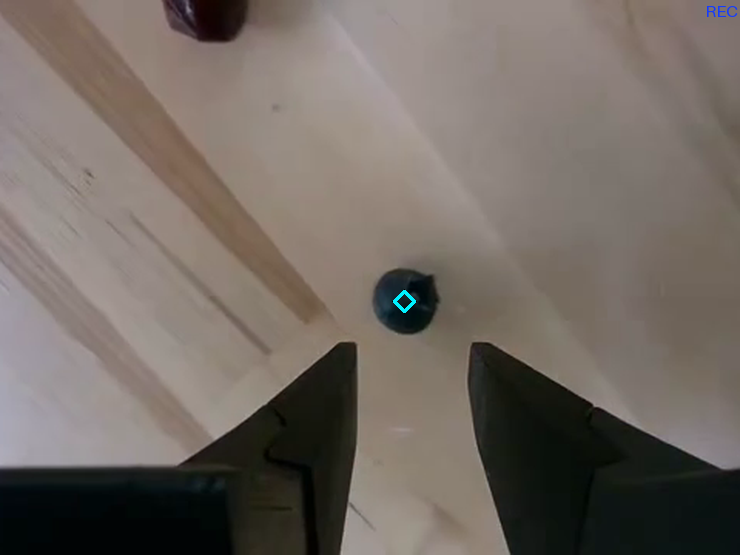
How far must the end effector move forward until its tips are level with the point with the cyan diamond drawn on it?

Approx. 10 mm.

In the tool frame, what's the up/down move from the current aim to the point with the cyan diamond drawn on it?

That's 12 mm up, gripper frame.

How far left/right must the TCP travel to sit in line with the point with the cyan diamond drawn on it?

4 mm to the left, roughly.

